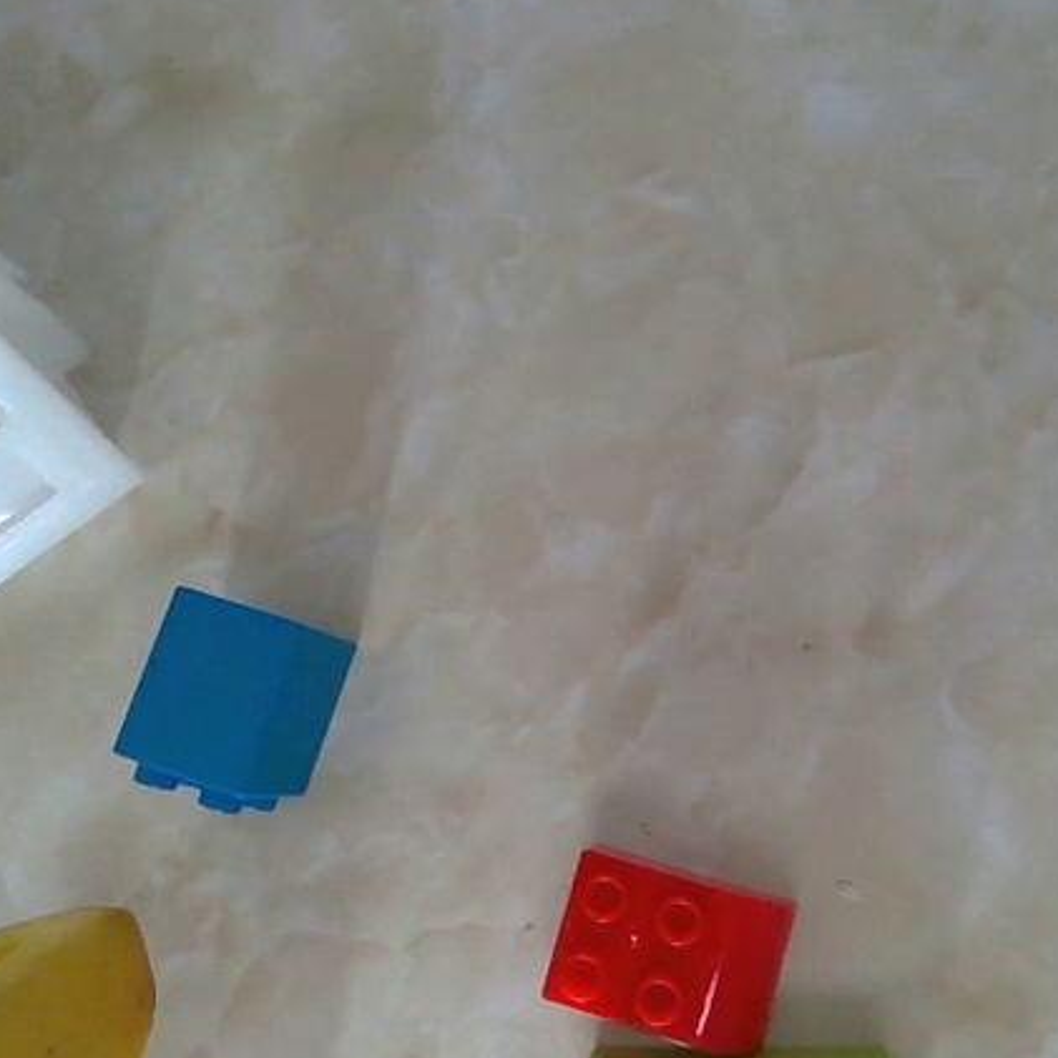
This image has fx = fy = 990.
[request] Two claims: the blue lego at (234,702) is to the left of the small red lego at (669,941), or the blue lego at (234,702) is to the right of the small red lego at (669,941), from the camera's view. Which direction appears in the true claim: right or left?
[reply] Left
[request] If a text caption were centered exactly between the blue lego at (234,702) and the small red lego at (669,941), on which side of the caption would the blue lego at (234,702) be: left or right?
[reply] Left
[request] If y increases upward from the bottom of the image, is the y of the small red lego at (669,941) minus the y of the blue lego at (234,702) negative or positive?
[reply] Negative
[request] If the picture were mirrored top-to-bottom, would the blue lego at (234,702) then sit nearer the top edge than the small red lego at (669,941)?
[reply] No
